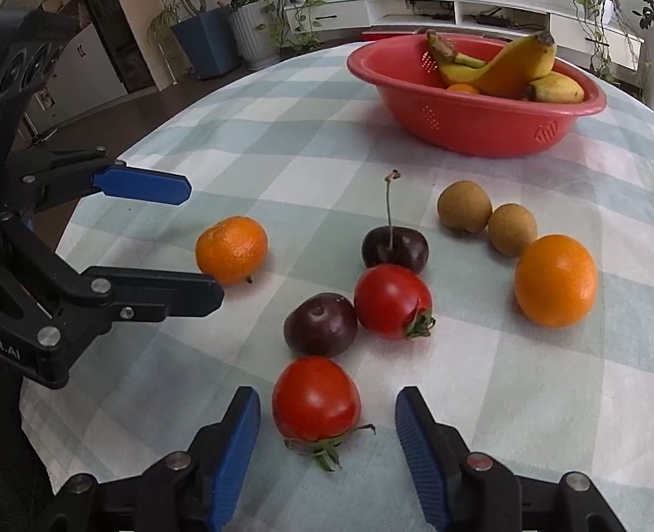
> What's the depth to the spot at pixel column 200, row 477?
6.2 cm
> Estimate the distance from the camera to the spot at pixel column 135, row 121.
218.1 cm
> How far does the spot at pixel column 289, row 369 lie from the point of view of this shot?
11.6 cm
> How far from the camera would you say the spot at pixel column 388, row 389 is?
12.9 cm
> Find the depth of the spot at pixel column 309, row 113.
30.6 cm
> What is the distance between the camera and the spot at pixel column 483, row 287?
15.1 cm
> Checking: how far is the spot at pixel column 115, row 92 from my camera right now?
280.1 cm
